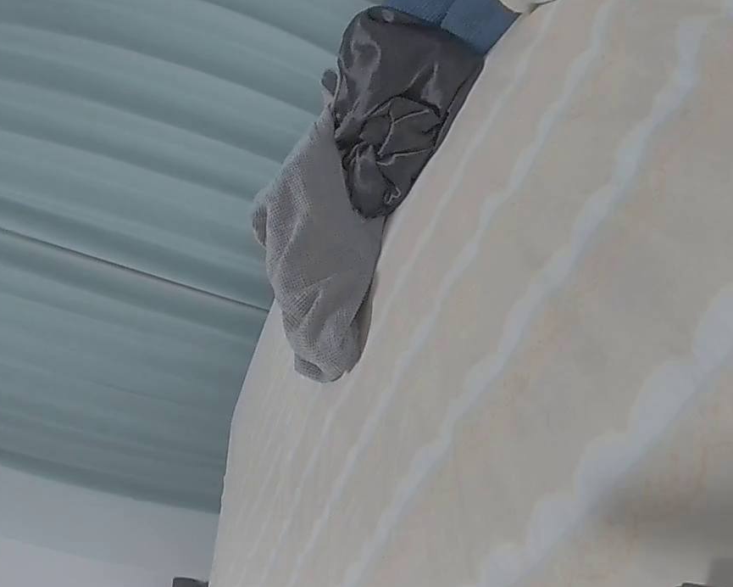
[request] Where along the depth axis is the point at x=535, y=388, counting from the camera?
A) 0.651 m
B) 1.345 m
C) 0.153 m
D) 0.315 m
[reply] C
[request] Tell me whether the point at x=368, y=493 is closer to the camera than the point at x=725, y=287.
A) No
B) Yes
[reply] A
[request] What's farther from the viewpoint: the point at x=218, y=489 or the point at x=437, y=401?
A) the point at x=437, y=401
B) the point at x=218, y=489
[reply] B
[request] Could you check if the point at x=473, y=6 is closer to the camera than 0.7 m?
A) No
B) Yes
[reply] B
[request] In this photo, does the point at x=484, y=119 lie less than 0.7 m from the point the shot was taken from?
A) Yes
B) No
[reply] A
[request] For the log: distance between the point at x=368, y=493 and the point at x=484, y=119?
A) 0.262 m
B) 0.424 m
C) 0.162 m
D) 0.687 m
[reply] A
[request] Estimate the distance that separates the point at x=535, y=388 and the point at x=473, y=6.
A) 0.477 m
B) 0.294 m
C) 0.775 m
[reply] B
